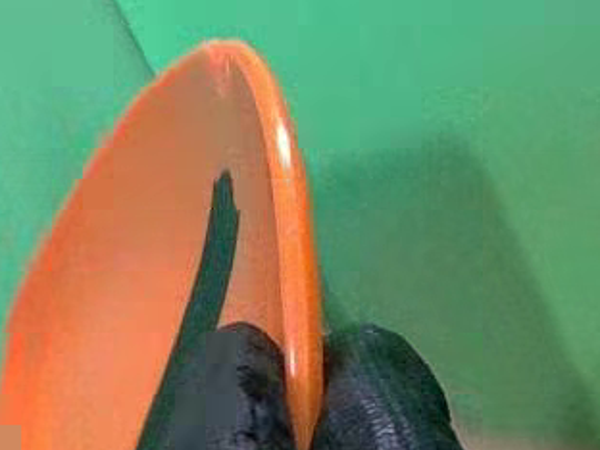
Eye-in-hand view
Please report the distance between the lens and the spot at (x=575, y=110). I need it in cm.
30.7 centimeters

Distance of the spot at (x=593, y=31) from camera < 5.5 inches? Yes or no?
No

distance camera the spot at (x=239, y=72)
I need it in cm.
12.9 centimeters

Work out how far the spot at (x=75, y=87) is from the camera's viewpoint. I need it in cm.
57.8 centimeters

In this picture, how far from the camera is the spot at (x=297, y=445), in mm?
73 millimeters

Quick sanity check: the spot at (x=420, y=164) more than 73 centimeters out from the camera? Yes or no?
No

